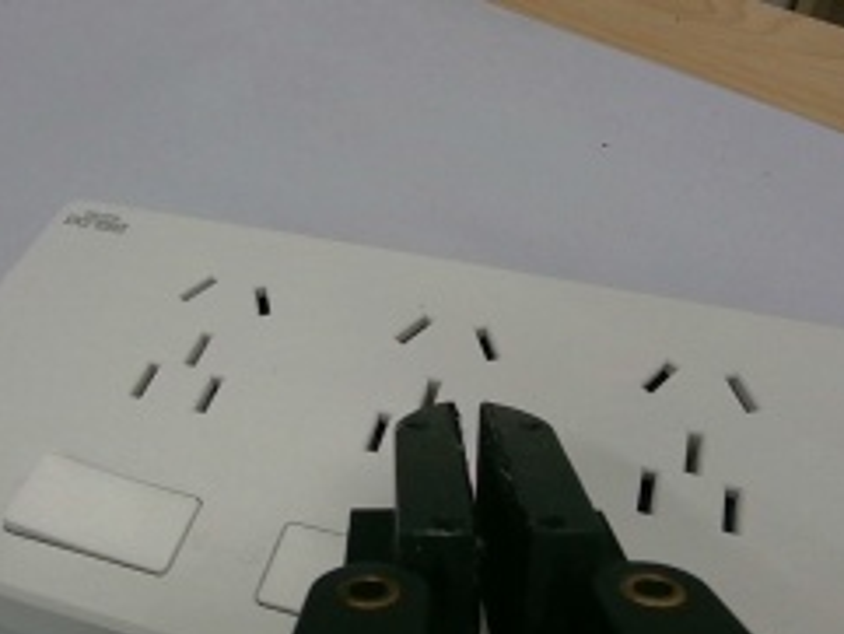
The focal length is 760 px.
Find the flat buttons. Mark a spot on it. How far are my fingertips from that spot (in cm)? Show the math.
Where the fingertips would meet: at (461, 464), depth ≈ 11.2 cm
Flat buttons: at (103, 516), depth ≈ 12.0 cm
Ahead = object depth - fingertip depth = 12.0 - 11.2 = 0.8 cm
Right of the fingertips ≈ -5.6 cm
Down from the fingertips ≈ 0.9 cm
Distance = sqrt(ahead^2 + right^2 + down^2) = sqrt(0.8^2 + (-5.6)^2 + 0.9^2) = 5.7 cm
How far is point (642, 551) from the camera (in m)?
0.112
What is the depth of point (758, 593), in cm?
10.7
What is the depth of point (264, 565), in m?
0.115
